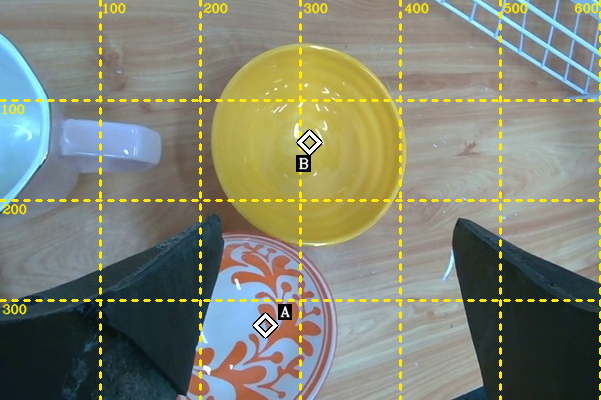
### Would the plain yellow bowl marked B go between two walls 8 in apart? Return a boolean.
True

